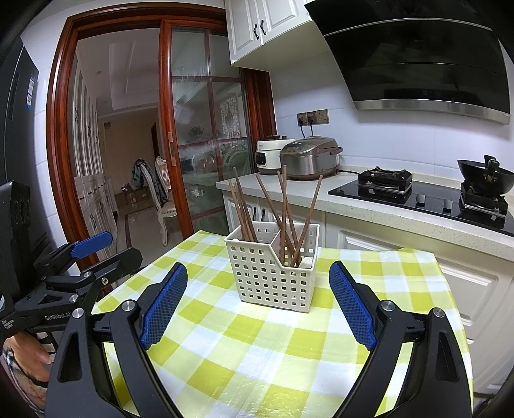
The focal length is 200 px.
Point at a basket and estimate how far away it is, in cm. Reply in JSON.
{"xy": [263, 282], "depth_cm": 33.5}
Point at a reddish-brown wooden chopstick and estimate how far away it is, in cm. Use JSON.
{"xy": [302, 238], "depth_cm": 34.4}
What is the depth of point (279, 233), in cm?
35.9
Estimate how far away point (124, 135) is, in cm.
415.6
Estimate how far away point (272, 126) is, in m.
1.483
